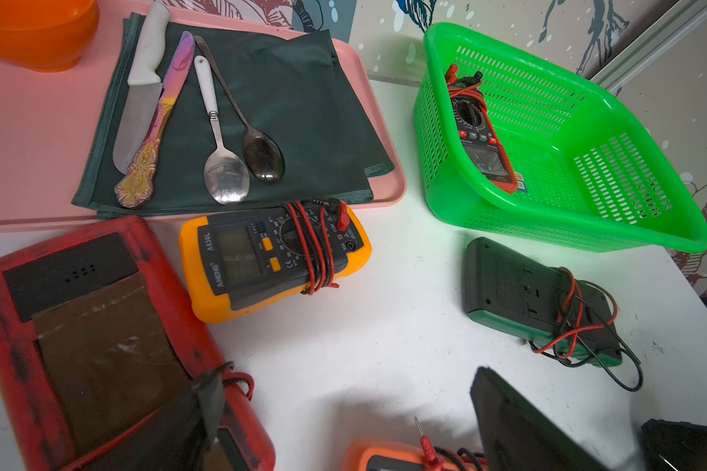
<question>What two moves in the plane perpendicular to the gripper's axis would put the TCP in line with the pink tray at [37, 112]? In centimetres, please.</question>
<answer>Left by 26.5 centimetres, up by 7.1 centimetres</answer>
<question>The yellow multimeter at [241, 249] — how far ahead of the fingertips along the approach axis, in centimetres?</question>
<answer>10.1 centimetres</answer>
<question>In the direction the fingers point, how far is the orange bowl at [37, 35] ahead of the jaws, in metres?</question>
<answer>0.183 metres</answer>
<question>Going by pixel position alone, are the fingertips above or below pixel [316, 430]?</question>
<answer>Above</answer>
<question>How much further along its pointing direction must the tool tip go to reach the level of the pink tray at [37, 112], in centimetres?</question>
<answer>18.1 centimetres</answer>
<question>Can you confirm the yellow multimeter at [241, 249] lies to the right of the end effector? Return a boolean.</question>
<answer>False</answer>
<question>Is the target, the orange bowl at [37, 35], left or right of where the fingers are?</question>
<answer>Left</answer>
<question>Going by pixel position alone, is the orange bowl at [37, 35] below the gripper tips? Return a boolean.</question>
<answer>False</answer>
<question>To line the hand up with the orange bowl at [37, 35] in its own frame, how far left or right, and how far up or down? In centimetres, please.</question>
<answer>Left by 24.1 centimetres, up by 12.3 centimetres</answer>
